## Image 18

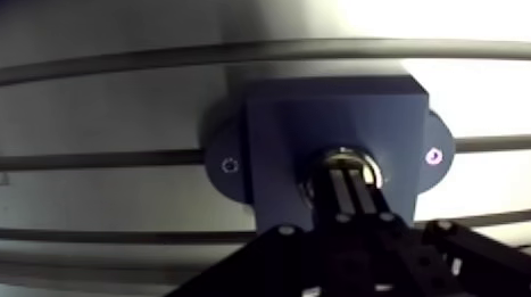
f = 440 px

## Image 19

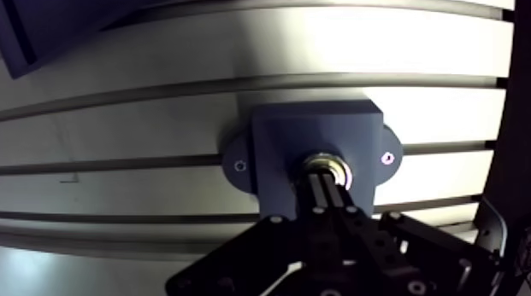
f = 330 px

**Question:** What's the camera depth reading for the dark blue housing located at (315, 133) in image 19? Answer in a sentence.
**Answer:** That's 182 mm.

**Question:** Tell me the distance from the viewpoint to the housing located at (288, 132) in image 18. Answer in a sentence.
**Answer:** I'd estimate 175 mm.

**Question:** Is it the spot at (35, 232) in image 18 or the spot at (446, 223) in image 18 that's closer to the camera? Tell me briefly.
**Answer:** the spot at (446, 223) in image 18

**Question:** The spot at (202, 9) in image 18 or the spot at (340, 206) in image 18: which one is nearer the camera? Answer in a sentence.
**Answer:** The spot at (340, 206) in image 18 is closest.

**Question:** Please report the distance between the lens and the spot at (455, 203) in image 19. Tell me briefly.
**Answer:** Close to 237 mm.

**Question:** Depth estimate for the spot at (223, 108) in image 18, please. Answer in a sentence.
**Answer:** It's 197 mm away.

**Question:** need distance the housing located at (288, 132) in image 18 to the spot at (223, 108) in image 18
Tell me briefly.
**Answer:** Close to 38 mm.

